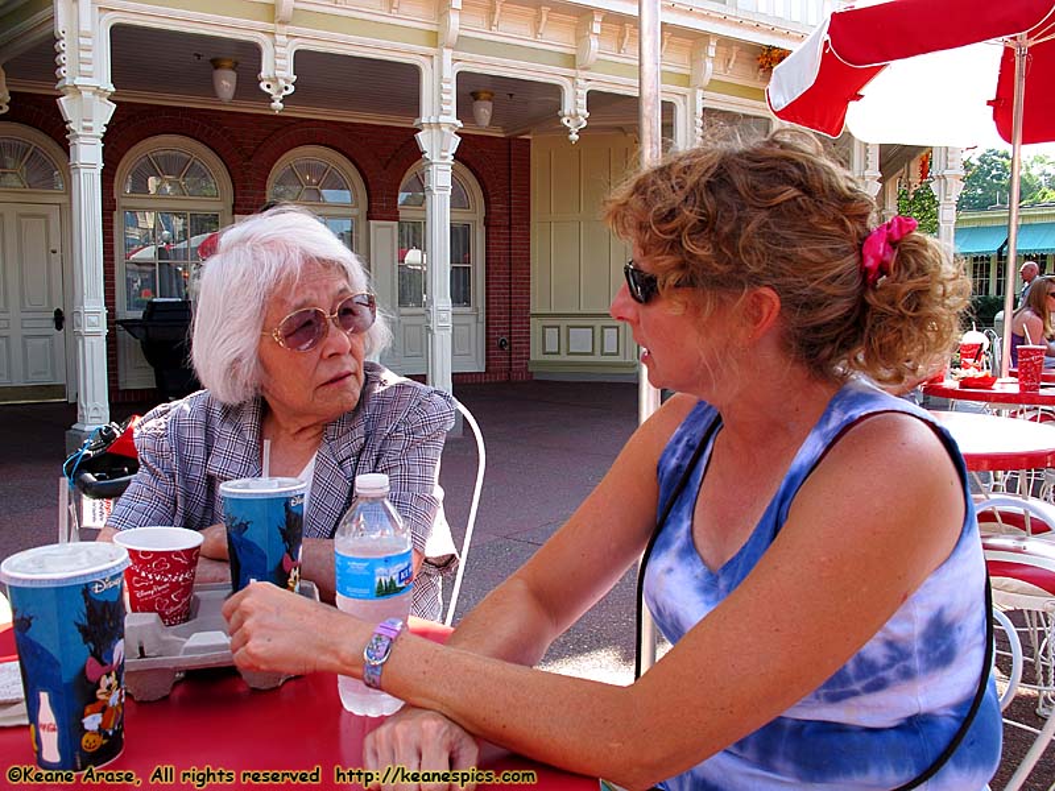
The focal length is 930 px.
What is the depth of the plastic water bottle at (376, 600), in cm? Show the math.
Endpoints: (373, 473), (373, 718)
Actual size ≈ 35.9 cm
Apparent size = 718 − 473 = 245 px
Distance from the camera = focal length × actual size / apparent size = 930 × 35.9 / 245 = 136.3 cm
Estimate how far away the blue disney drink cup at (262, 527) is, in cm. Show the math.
Endpoints: (237, 480), (237, 592)
Actual size ≈ 16.8 cm
Apparent size = 592 − 480 = 112 px
Distance from the camera = focal length × actual size / apparent size = 930 × 16.8 / 112 = 139.5 cm
